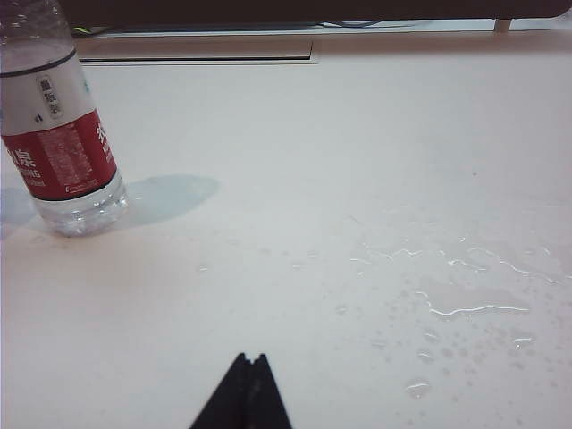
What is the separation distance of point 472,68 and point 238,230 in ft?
1.414

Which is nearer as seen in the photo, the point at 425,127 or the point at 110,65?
the point at 425,127

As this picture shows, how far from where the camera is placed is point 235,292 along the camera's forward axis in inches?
10.31

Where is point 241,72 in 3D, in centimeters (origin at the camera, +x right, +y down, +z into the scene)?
(-7.1, -20.1, 58.2)

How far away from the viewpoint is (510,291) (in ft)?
0.828

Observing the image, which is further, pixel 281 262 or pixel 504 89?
pixel 504 89

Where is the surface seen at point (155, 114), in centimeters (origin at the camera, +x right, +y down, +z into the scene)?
(-16.0, -11.6, 48.2)

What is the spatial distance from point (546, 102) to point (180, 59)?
50.6 centimetres

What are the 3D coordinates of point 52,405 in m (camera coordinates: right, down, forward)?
(-0.122, 0.098, 0.208)

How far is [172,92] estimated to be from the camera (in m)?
0.536

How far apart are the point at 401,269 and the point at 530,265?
0.084 metres

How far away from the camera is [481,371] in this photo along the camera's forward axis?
0.212 meters

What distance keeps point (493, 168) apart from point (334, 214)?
0.512 feet

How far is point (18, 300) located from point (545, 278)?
339 millimetres

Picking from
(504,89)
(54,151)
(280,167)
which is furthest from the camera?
(504,89)

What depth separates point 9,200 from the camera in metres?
0.356

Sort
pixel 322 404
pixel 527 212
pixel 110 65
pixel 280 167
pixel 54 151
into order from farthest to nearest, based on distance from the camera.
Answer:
1. pixel 110 65
2. pixel 280 167
3. pixel 527 212
4. pixel 54 151
5. pixel 322 404

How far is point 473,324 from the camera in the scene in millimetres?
235

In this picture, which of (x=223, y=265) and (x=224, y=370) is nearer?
(x=224, y=370)

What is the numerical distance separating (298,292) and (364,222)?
8.5 cm

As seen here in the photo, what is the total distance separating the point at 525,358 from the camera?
21.6 centimetres

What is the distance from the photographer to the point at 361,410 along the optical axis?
7.85 inches

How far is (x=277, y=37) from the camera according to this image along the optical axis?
70.6 cm
